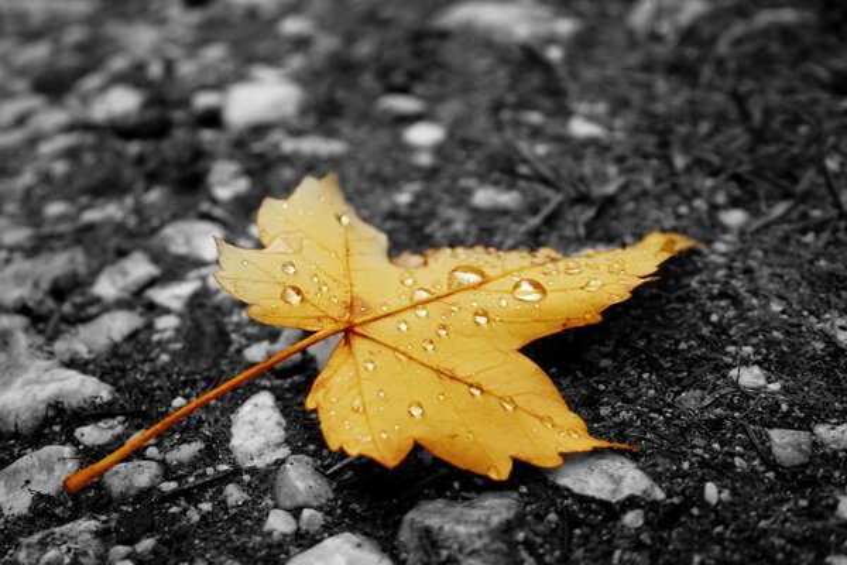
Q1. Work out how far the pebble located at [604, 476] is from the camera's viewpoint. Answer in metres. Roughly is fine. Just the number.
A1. 0.16

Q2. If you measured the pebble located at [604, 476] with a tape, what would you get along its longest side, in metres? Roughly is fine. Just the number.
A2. 0.02

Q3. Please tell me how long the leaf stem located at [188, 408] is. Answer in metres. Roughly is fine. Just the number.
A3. 0.05

